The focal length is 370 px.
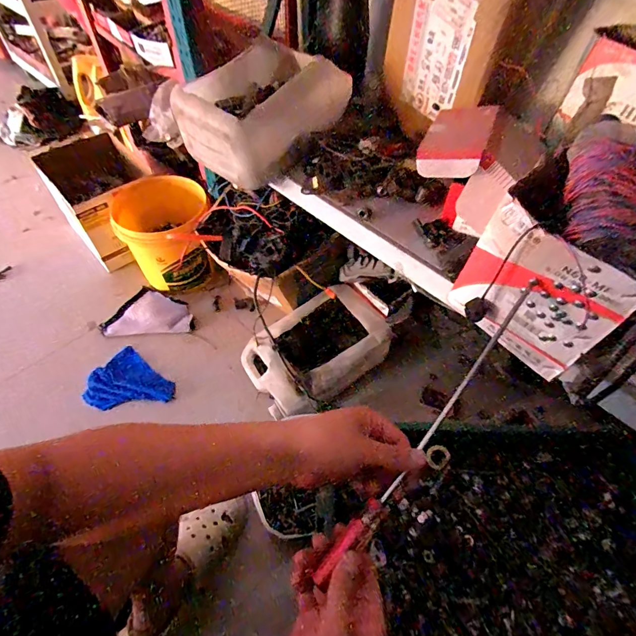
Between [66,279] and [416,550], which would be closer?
[416,550]

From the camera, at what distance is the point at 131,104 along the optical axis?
3.630ft

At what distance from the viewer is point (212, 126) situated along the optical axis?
68.4 centimetres

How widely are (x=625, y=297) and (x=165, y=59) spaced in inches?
42.84

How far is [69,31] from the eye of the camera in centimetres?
165.2

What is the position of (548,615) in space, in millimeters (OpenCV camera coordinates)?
(332, 428, 555)

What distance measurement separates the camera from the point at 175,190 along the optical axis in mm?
1027

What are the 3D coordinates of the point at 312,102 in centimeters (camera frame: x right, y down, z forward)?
(-1.1, -42.3, 72.0)

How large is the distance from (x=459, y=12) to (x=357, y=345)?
66.2 centimetres

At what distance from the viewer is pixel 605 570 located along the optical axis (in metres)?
0.560

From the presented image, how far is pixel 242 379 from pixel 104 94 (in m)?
0.960

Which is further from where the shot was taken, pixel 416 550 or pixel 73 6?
pixel 73 6

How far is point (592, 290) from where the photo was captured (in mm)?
389

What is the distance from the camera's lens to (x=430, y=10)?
23.88 inches

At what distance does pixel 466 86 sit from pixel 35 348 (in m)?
1.195

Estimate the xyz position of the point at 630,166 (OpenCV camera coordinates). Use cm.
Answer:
(32.9, -16.0, 39.1)

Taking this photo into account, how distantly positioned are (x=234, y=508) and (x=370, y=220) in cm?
63.6

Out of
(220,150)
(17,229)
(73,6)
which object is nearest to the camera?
(220,150)

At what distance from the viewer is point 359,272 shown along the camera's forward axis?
2.765ft

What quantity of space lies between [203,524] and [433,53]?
973 millimetres

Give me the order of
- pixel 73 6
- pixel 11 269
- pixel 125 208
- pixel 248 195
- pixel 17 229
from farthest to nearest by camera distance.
1. pixel 73 6
2. pixel 17 229
3. pixel 11 269
4. pixel 125 208
5. pixel 248 195

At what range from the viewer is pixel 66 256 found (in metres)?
1.213

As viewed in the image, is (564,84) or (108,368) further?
(108,368)
